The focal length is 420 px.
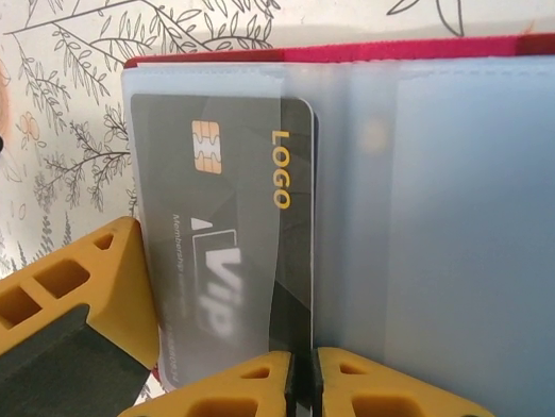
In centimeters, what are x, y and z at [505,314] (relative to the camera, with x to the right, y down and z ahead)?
(3.8, 1.8, 6.7)

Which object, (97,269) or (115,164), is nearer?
(97,269)

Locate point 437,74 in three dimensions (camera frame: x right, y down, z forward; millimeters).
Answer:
(26, -22, 67)

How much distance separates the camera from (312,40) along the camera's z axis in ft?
0.28

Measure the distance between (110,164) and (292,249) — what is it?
87 mm

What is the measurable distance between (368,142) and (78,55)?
11.9 centimetres

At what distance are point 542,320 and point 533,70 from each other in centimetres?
3.9

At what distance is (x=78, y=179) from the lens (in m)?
0.17

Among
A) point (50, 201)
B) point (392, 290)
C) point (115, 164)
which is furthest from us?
point (50, 201)

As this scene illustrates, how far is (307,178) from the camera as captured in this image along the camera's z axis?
0.08 metres

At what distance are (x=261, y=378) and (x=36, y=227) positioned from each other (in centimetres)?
17.0

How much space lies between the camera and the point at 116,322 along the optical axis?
0.331ft

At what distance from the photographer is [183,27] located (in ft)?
0.36

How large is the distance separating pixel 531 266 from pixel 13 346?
0.10 m

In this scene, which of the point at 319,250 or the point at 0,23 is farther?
the point at 0,23

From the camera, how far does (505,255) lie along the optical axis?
0.07 metres

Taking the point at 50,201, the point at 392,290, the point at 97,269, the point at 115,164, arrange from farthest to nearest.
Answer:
the point at 50,201 > the point at 115,164 > the point at 97,269 > the point at 392,290

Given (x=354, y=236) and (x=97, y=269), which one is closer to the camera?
(x=354, y=236)

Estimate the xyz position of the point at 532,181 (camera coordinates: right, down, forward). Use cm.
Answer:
(3.8, -0.4, 6.1)

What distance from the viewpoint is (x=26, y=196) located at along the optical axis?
20.6 centimetres

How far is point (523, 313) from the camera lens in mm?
65

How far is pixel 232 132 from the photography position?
9.0cm
